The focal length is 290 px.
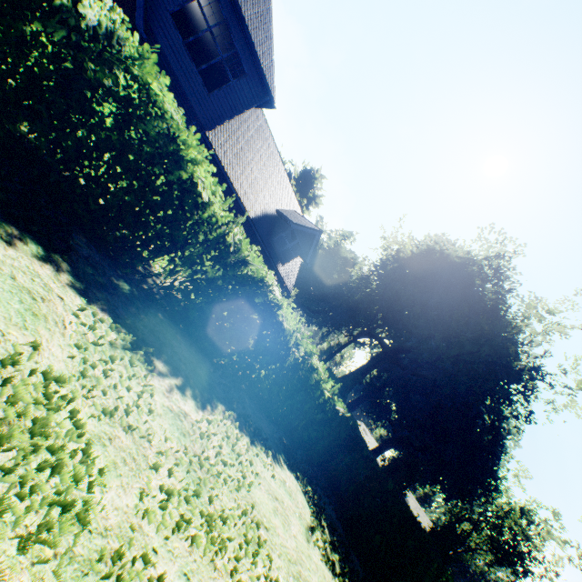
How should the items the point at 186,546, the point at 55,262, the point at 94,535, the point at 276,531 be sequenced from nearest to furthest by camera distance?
1. the point at 94,535
2. the point at 186,546
3. the point at 55,262
4. the point at 276,531

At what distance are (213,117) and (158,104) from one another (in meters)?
9.96

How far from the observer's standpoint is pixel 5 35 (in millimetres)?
3459

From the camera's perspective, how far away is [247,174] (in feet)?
52.4

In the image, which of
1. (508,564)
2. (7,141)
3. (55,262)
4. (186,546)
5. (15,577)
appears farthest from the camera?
(508,564)

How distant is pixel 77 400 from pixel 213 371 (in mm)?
4030

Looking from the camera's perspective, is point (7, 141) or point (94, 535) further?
point (7, 141)

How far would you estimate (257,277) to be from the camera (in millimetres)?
6516

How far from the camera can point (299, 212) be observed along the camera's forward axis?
22.5m

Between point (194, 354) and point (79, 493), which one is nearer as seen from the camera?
point (79, 493)

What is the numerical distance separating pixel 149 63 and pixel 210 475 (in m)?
5.84

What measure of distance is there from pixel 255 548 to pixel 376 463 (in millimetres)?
10218

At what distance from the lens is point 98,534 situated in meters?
2.35

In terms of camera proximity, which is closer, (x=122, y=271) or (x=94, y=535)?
(x=94, y=535)

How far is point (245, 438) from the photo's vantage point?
6234mm

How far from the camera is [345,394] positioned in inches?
1662

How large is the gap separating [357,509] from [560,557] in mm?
66772

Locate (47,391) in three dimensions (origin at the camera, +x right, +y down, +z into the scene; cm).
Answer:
(-203, 84, 243)

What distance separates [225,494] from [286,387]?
5.04m

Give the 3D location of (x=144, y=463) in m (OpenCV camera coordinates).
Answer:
(-1.65, 1.94, 3.28)

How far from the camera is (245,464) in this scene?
17.7 ft

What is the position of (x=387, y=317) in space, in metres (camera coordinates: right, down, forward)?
(14.35, 3.98, 43.12)

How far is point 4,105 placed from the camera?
12.6 ft
